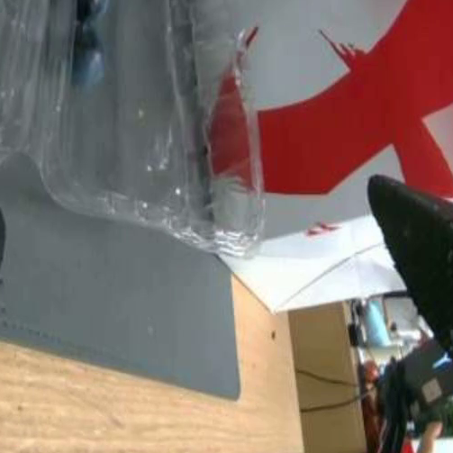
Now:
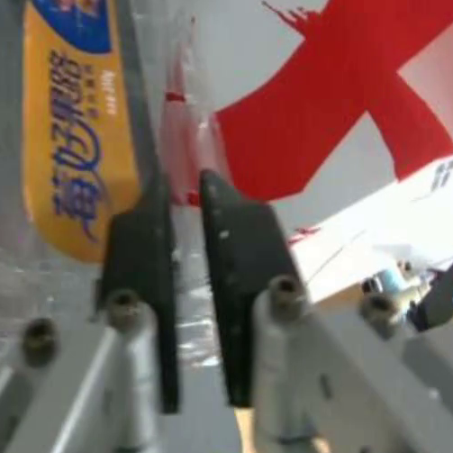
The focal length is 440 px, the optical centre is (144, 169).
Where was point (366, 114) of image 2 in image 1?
[390, 147]
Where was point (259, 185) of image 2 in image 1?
[292, 180]
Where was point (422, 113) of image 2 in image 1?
[437, 157]
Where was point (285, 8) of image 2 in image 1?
[337, 41]
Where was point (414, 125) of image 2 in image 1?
[428, 166]
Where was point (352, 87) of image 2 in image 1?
[383, 122]
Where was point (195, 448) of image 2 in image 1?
[210, 370]
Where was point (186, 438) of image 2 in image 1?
[204, 359]
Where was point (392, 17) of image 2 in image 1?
[425, 74]
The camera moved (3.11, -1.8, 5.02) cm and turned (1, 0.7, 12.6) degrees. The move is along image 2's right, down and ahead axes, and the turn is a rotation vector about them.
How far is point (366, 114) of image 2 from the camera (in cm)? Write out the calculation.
Match in image 1: (390, 147)
Lens distortion: small, but non-square pixels can throw off triangulation
Depth by eye ≈ 22.9 cm
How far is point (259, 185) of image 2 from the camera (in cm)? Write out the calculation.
Match in image 1: (292, 180)
Lens distortion: small
Corrected for the turn = (292, 180) rotated by (-1, -0.7, -12.6) degrees = (286, 156)
Shift in y = 156 − 185 = -29 px
Pixels from centre = 156 − 169 = -13 px
Depth = (focal length × move down − pixels from centre × move ahead) / shift = (440 × (-1.8) − (-13) × 5.02) / (-29) = (-792 − (-65.26)) / (-29) = -726.74 / (-29) = 25.1 cm
